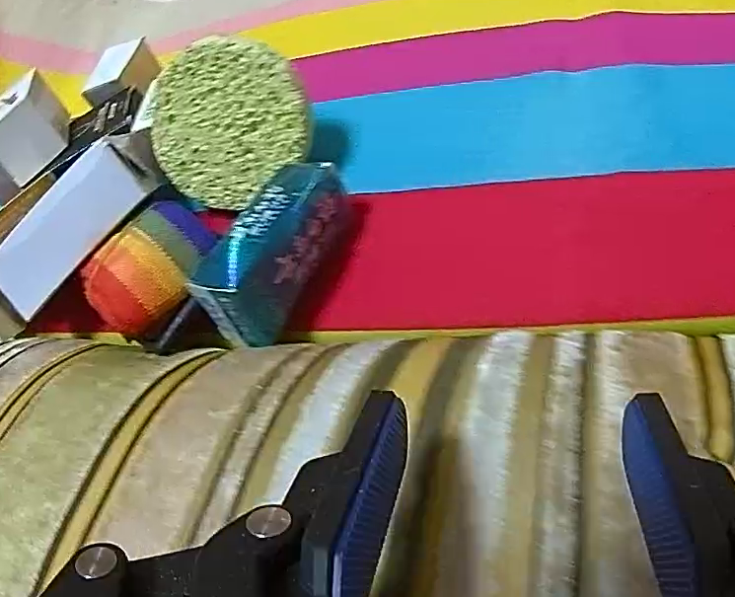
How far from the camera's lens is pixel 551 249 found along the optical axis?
0.705 feet

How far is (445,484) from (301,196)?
0.423ft

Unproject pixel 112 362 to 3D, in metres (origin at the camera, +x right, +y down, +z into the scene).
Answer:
(-0.099, 0.025, 0.219)

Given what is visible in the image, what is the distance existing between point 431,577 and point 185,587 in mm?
60

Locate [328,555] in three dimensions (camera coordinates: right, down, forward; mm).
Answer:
(-7, 35, 79)

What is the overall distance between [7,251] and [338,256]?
0.16m

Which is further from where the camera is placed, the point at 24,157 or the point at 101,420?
the point at 24,157

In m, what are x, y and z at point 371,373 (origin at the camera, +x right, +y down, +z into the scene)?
(0.001, 0.022, 0.176)

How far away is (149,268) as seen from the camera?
23.0cm

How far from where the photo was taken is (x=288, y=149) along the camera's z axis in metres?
0.26

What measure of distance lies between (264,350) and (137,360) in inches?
2.04

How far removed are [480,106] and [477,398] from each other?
0.16 m

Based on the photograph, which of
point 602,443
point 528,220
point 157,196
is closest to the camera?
point 602,443

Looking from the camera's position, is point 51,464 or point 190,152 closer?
point 51,464

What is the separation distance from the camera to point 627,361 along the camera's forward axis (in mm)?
160

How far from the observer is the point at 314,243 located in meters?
0.23

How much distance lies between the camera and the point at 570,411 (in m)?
0.15

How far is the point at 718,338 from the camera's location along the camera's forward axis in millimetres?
179

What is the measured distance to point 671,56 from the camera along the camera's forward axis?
0.24 m

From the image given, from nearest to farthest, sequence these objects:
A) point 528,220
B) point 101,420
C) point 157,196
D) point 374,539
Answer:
1. point 374,539
2. point 101,420
3. point 528,220
4. point 157,196

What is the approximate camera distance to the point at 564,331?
0.20 metres

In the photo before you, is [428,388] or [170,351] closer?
[428,388]

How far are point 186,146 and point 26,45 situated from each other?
0.28m
